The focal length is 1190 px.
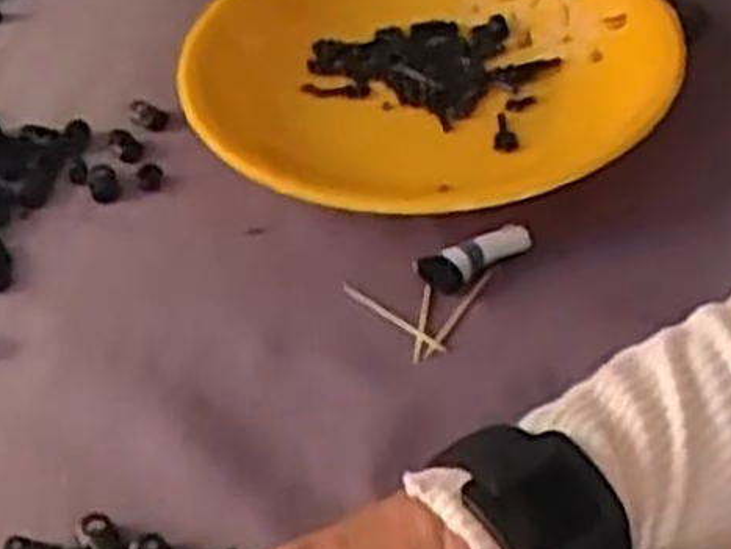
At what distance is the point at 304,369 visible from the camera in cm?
49.4

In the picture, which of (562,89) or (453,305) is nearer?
(453,305)

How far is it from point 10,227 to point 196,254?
99mm

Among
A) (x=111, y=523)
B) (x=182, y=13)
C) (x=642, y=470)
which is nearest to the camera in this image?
(x=642, y=470)

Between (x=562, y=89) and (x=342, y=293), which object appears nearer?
(x=342, y=293)

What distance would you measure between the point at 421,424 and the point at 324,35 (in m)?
0.265

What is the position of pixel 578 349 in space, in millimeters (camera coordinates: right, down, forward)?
(87, 31, 496)

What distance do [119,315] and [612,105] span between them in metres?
0.251

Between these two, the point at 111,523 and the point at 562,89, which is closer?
the point at 111,523

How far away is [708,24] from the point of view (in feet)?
2.172

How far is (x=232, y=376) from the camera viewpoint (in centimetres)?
49.3

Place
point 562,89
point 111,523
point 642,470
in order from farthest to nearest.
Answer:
point 562,89
point 111,523
point 642,470

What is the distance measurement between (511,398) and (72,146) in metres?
0.272

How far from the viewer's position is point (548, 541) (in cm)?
32.1

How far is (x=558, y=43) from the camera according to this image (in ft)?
2.096

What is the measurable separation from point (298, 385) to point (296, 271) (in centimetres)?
6.8

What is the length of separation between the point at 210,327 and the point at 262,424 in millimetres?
57

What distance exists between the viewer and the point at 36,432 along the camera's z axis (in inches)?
18.98

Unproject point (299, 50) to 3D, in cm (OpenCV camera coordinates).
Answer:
(-3.6, -12.2, 64.5)

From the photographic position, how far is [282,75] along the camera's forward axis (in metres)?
0.631

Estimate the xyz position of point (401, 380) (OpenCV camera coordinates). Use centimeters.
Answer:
(1.4, 4.3, 48.7)

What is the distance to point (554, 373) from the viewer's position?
488 millimetres

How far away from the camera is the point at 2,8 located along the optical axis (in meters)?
0.724
